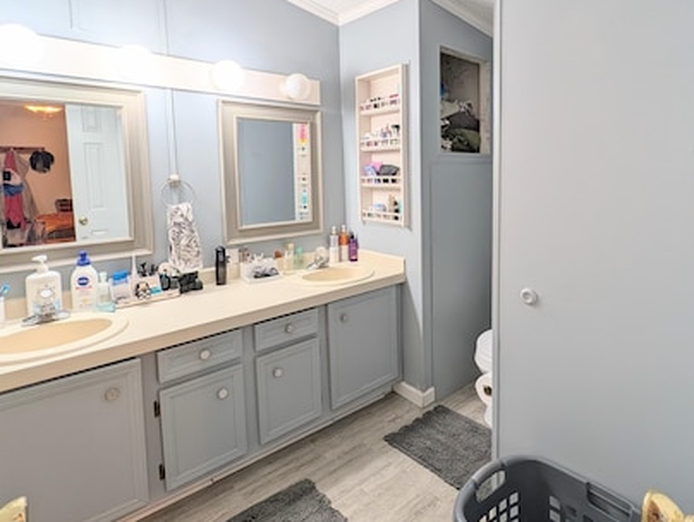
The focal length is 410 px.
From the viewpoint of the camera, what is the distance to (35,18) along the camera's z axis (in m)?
1.69

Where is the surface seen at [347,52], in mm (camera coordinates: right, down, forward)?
(18, -1347, 2495)

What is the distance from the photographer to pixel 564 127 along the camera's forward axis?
1074 millimetres

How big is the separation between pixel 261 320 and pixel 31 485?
0.88 meters

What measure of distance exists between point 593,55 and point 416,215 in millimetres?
1347

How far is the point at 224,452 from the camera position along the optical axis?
6.45ft

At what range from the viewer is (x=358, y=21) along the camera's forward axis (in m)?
2.39

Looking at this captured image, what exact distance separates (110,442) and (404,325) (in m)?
1.50

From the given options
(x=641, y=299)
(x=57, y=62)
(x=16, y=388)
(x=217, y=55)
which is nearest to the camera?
(x=641, y=299)

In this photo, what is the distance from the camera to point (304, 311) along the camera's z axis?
213cm

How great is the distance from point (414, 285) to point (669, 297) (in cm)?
149

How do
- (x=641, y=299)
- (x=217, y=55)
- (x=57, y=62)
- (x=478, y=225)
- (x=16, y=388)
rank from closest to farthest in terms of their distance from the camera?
(x=641, y=299) < (x=16, y=388) < (x=57, y=62) < (x=217, y=55) < (x=478, y=225)

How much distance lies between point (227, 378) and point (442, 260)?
1281 mm

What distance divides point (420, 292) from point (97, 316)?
5.05 ft

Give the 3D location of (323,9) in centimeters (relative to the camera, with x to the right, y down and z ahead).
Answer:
(-13, -156, 239)

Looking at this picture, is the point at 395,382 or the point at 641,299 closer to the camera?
the point at 641,299

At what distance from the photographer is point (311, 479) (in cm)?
204

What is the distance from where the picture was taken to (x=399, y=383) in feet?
8.74

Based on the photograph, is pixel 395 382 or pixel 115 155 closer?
pixel 115 155

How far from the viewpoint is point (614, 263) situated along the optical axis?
1046 millimetres

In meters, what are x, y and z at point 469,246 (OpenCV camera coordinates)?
(0.79, -0.11, 2.53)

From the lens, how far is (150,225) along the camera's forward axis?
2095 millimetres

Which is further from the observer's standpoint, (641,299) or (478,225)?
(478,225)
